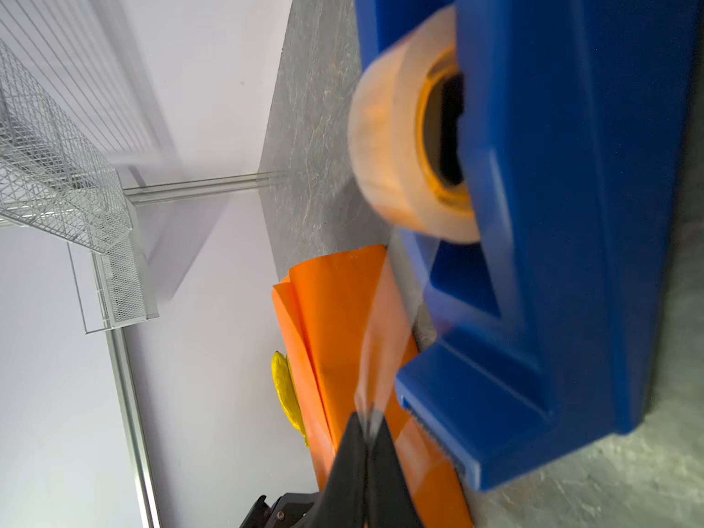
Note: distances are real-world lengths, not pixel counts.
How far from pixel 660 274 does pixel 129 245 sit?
77.4cm

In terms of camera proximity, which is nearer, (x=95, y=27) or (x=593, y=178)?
(x=593, y=178)

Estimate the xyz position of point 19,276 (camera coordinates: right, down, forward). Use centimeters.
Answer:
(-74.6, 2.4, 73.0)

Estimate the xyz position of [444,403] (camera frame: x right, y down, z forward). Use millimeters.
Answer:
(30, 41, 99)

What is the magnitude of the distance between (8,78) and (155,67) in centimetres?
14.7

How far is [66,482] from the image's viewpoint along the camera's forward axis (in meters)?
0.719

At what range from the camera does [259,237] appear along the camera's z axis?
87.1 centimetres

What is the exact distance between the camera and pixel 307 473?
0.854 metres

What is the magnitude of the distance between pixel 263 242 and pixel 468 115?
0.854m

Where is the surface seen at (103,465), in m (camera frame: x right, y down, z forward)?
(-0.556, 0.421, 0.737)

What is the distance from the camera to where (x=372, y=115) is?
0.216 feet

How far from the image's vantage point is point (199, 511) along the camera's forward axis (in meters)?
0.782

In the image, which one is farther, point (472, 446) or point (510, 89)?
point (472, 446)

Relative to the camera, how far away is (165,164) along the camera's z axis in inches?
27.28

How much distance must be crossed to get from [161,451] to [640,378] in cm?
95.2

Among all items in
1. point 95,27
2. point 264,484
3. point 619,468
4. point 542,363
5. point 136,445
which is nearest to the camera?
point 542,363

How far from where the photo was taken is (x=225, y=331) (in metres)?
0.831

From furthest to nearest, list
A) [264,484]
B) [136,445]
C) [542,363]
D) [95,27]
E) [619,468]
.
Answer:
[264,484] → [136,445] → [95,27] → [619,468] → [542,363]

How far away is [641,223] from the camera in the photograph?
0.075 metres

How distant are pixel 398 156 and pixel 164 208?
0.910 metres

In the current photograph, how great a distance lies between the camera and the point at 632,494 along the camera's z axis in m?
0.112

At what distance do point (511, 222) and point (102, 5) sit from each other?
0.465m

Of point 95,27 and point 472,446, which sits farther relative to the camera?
point 95,27
